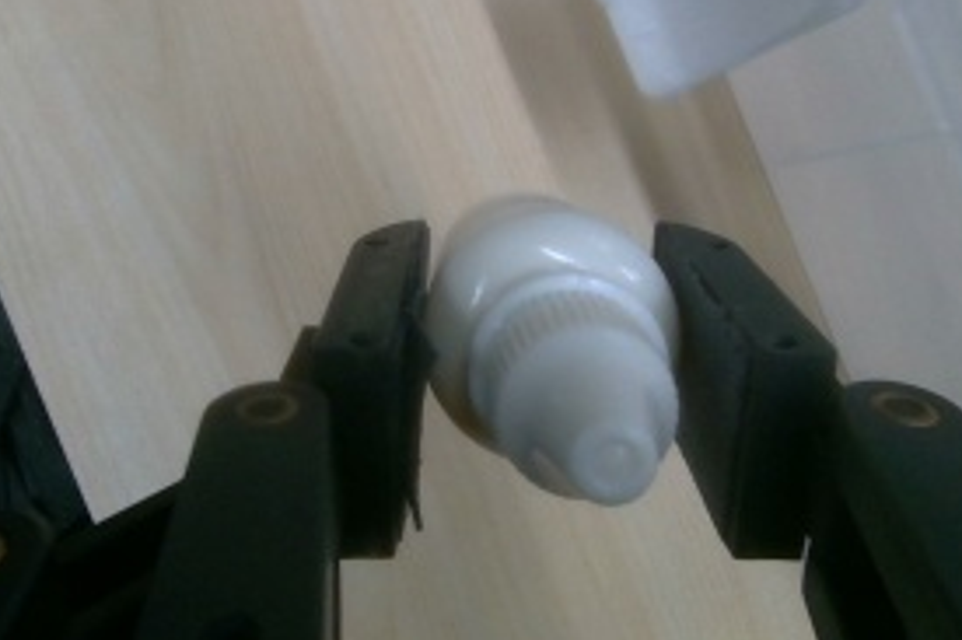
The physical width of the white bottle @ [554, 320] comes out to 2.6 centimetres.
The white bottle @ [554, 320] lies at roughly 7.7 centimetres from the camera.
